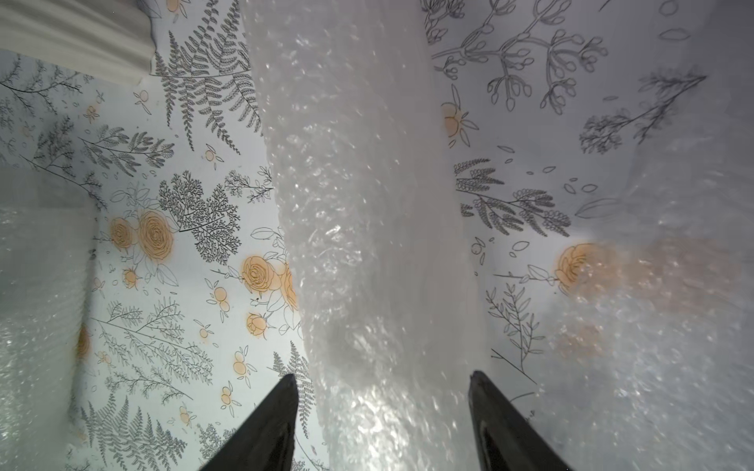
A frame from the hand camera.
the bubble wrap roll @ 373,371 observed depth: 0.10 metres
